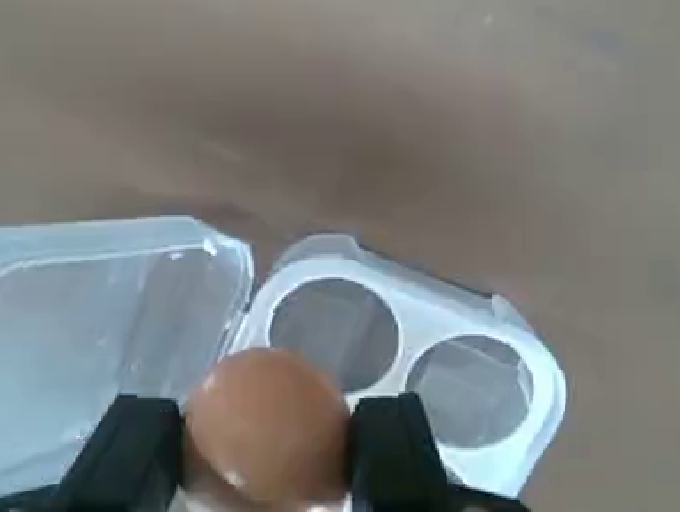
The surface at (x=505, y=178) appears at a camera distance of 23 cm.
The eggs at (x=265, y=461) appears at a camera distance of 13 cm.
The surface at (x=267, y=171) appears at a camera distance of 23 cm.
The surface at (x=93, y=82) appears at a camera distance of 22 cm.
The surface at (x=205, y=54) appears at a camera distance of 22 cm.
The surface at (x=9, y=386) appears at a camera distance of 18 cm.
